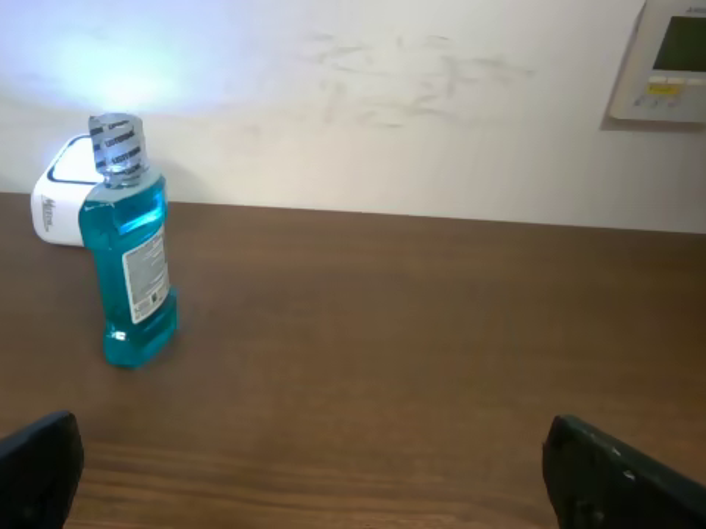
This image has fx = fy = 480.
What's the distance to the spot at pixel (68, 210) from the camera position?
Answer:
0.467 meters.
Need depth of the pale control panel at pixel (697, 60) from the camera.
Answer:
0.567 meters.
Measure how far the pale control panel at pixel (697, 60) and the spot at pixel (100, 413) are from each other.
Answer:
0.695 meters.
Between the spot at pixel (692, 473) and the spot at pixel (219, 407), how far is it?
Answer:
0.305 meters.
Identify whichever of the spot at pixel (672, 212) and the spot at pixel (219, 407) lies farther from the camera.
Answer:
The spot at pixel (672, 212).
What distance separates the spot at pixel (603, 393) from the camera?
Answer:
0.377 meters.
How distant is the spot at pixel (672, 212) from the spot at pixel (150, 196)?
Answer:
0.667 meters.
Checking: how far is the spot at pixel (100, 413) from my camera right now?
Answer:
0.303 meters.
